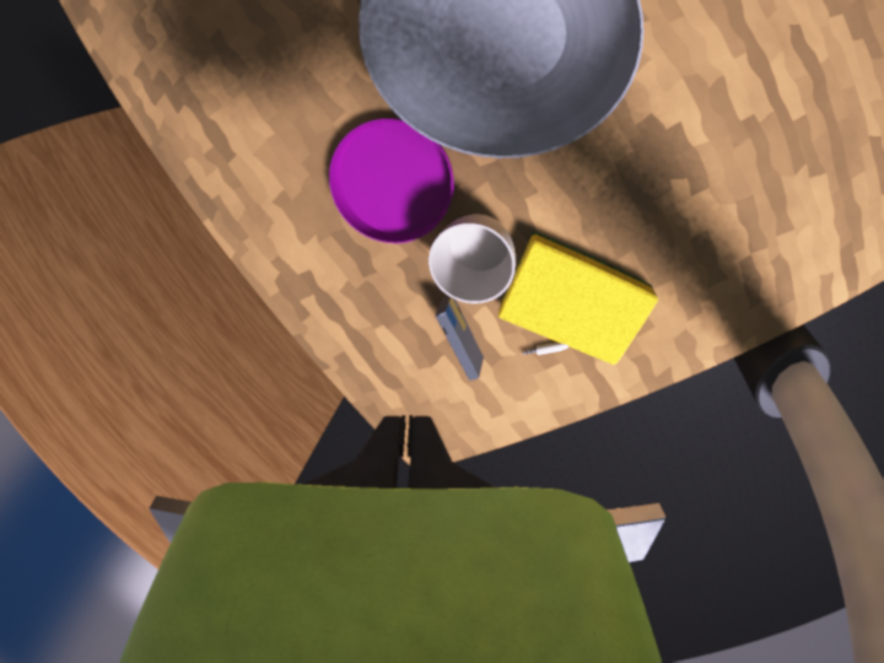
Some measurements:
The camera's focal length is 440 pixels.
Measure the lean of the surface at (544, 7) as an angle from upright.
90 deg
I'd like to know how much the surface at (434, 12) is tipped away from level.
39 deg
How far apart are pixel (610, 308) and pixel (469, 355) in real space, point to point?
12.4 cm
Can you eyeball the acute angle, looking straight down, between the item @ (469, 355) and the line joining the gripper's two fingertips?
64 deg
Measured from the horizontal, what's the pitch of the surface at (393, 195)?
0 deg
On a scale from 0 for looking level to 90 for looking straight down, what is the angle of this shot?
56 deg
